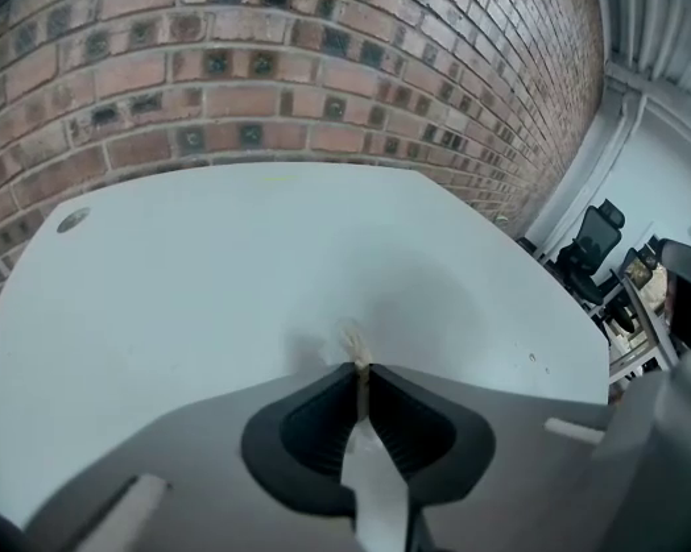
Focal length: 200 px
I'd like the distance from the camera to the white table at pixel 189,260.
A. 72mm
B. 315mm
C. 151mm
C. 151mm
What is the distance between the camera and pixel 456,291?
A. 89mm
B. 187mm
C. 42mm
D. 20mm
B. 187mm
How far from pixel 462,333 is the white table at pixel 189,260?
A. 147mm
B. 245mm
B. 245mm
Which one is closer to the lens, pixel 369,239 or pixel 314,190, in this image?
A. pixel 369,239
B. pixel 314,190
A. pixel 369,239
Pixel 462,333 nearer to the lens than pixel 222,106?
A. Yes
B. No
A. Yes
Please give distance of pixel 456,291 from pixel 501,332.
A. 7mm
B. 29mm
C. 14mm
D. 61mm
D. 61mm
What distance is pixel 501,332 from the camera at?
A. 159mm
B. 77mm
A. 159mm
